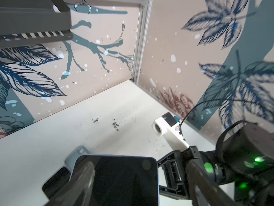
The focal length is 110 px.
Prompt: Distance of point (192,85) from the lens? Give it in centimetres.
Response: The camera is separated from point (192,85) by 55.2 centimetres.

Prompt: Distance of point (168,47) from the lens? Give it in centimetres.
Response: The camera is separated from point (168,47) by 56.1 centimetres.

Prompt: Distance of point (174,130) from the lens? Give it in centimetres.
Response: The camera is separated from point (174,130) by 24.3 centimetres.

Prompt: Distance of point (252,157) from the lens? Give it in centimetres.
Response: The camera is separated from point (252,157) by 16.1 centimetres.

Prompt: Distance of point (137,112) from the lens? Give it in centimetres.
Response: The camera is separated from point (137,112) by 60.2 centimetres.

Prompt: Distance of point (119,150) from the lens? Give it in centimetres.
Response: The camera is separated from point (119,150) by 45.8 centimetres.

